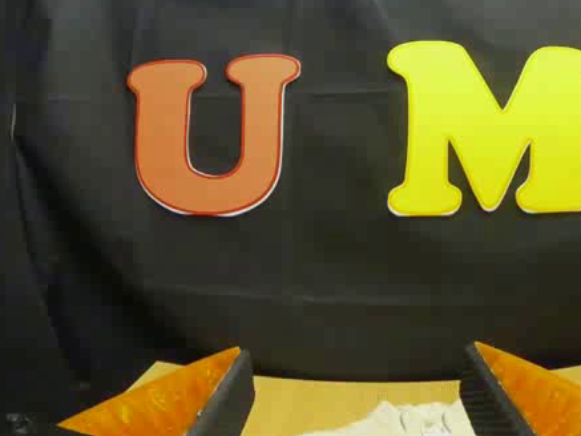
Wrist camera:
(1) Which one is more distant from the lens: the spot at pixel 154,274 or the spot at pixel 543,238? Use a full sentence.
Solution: Out of the spot at pixel 154,274 and the spot at pixel 543,238, the one further from the camera is the spot at pixel 154,274.
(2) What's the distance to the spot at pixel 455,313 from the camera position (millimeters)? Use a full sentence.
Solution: Relative to the camera, the spot at pixel 455,313 sits at a depth of 635 millimeters.
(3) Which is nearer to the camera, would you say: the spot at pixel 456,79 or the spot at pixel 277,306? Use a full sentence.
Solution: When the spot at pixel 456,79 and the spot at pixel 277,306 are compared by distance to the camera, the closer is the spot at pixel 456,79.
